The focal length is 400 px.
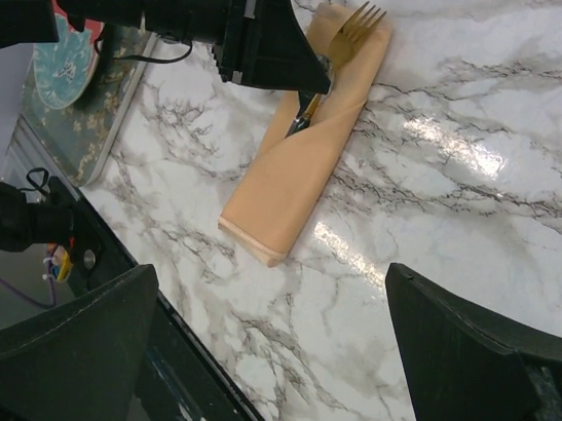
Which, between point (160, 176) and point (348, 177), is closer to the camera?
point (348, 177)

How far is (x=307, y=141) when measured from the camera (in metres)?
0.376

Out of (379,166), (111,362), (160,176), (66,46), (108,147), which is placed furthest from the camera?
(66,46)

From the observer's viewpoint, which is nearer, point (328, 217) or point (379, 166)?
point (379, 166)

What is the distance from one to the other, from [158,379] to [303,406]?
0.219 meters

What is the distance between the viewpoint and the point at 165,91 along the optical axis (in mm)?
533

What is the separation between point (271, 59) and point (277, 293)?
0.225 m

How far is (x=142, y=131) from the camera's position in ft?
1.833

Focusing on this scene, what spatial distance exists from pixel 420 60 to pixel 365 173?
0.105m

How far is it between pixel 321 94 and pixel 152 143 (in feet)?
0.891

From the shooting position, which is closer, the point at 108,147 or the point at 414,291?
the point at 414,291

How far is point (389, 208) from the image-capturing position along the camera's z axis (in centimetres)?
34.9

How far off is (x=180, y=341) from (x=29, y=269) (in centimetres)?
40.9

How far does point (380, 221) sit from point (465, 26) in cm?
17.1

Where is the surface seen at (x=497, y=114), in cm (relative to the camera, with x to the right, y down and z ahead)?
(16.5, -7.3, 30.5)

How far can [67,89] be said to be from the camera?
643mm

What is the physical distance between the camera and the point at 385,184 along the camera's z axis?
13.91 inches

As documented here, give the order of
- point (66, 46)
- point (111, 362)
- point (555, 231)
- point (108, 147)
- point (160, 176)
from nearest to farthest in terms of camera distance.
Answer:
point (111, 362)
point (555, 231)
point (160, 176)
point (108, 147)
point (66, 46)

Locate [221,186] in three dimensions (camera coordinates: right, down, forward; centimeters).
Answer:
(-6.9, -2.8, 46.7)

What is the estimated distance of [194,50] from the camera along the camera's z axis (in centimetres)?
50.5

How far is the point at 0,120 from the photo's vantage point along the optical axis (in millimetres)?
773

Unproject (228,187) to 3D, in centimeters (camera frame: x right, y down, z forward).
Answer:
(-5.9, -2.6, 46.1)

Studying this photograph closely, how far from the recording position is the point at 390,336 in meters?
0.342
